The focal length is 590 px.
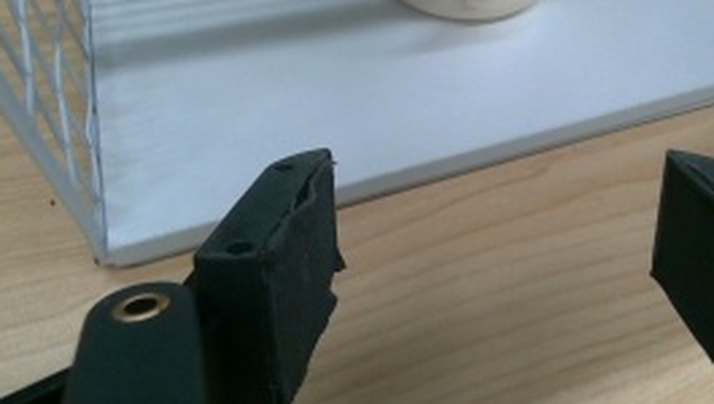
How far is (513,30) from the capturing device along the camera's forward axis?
24.5cm

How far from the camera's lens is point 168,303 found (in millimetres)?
71

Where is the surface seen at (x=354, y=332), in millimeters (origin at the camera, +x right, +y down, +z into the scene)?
(0, 39, 183)

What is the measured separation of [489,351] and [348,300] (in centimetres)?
4.6

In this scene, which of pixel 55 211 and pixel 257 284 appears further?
pixel 55 211

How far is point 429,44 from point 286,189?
0.17 m

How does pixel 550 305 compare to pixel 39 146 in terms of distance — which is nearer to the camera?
pixel 39 146

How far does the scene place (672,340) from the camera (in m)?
0.18

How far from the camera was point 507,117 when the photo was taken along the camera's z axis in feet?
0.70

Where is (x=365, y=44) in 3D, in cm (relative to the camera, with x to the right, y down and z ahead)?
(0.4, -6.6, 24.1)

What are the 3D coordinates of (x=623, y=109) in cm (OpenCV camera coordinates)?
(10.5, -3.6, 21.6)

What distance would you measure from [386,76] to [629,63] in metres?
0.10

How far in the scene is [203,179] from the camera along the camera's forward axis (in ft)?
0.66

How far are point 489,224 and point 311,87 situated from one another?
0.09 meters

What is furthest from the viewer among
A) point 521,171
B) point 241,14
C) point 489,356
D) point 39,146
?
point 241,14

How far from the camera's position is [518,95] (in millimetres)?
221

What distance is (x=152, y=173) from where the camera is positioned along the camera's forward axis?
20.3cm

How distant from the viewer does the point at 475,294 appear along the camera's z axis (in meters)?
0.19

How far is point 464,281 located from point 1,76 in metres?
0.14

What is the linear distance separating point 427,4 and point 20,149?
0.540 ft

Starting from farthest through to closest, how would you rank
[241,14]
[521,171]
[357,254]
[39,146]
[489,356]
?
[241,14]
[521,171]
[357,254]
[489,356]
[39,146]

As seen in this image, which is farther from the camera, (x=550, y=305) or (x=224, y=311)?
(x=550, y=305)

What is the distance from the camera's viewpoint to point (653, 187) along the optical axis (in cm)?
21.2
